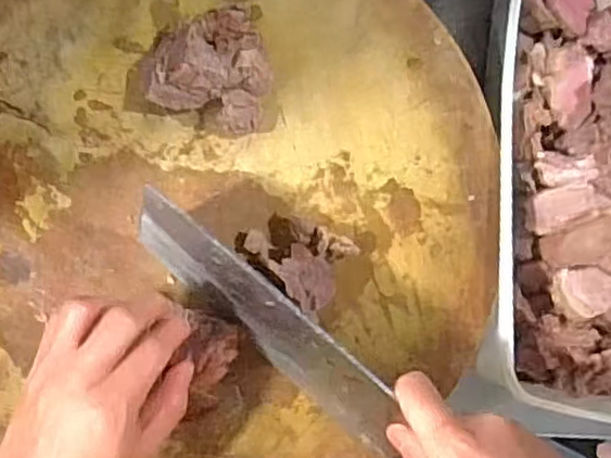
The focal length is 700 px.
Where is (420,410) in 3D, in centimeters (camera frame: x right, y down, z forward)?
(5.8, 9.2, 35.9)

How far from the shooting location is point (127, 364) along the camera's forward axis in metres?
0.359

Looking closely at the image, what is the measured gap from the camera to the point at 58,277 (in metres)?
0.451

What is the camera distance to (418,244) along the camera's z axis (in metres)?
0.481

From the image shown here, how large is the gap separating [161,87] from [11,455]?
23.9cm

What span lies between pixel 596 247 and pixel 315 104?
0.695ft

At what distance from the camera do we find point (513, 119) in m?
0.503

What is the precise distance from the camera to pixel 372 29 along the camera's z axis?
1.617ft

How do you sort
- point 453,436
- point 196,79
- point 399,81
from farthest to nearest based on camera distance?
point 399,81 → point 196,79 → point 453,436

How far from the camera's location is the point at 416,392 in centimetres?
36.8

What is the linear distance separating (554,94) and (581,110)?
2.5 centimetres

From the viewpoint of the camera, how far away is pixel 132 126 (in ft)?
1.545

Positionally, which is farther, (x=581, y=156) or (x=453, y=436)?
(x=581, y=156)

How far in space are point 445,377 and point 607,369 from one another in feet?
0.366

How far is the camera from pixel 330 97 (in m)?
0.487

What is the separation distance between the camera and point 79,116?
0.465 metres

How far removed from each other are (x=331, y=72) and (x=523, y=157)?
15.1 centimetres

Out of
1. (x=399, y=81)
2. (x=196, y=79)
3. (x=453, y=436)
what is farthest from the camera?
(x=399, y=81)

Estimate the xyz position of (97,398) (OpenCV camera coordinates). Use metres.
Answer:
(-0.106, 0.086, 0.348)

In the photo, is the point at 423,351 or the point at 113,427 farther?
the point at 423,351

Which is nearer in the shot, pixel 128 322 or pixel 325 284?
pixel 128 322

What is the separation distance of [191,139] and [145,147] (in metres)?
0.031

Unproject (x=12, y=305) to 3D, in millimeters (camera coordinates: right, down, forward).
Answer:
(-191, 50, 445)
